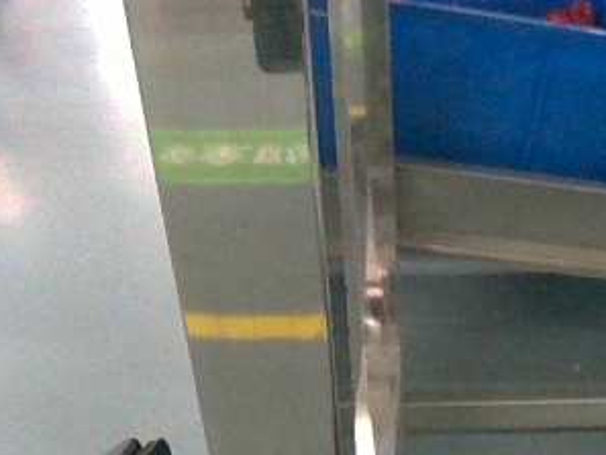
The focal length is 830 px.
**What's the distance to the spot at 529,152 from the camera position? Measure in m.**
0.868 m

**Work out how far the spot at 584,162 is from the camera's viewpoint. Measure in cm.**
86.6 cm

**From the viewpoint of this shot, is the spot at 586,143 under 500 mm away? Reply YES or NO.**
NO

